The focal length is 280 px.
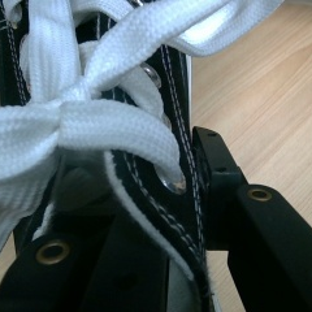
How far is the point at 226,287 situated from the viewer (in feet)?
0.647

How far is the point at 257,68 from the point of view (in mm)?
211

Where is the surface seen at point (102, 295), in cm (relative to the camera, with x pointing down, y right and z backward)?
(2.5, -0.9, -5.0)

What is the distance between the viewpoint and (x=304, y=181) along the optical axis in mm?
210

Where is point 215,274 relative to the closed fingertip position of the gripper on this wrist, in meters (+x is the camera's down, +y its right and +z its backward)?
(0.076, 0.028, -0.084)

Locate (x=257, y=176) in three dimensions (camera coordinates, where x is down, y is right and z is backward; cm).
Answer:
(1.5, 7.5, -20.6)

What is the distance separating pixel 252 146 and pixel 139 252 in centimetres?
16.7

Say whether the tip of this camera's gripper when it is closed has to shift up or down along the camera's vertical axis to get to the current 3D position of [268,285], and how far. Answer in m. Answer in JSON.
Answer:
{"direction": "down", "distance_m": 0.020}

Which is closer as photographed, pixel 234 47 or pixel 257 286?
pixel 257 286

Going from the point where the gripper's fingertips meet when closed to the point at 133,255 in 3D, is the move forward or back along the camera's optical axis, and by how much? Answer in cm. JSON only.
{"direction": "back", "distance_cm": 5.4}

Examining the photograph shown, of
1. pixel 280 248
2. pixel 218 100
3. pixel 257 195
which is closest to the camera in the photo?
pixel 280 248

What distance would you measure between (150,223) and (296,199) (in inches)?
6.95

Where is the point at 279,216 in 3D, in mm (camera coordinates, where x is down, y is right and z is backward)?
(15, 30, -67)

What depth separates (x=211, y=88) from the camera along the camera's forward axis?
0.205 meters

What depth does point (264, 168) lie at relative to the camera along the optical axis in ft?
0.678

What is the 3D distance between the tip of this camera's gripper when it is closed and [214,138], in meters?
0.018

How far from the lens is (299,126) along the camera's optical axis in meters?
0.212

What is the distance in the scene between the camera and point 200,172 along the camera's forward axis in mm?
93

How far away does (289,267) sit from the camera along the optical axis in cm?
5.2

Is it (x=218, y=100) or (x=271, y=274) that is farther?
(x=218, y=100)

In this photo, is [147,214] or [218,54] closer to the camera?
[147,214]

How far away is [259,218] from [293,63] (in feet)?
0.625

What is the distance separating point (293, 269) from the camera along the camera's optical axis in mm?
51

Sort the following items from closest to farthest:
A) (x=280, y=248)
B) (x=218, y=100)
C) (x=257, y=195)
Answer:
(x=280, y=248)
(x=257, y=195)
(x=218, y=100)

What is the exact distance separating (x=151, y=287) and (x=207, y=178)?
0.042m
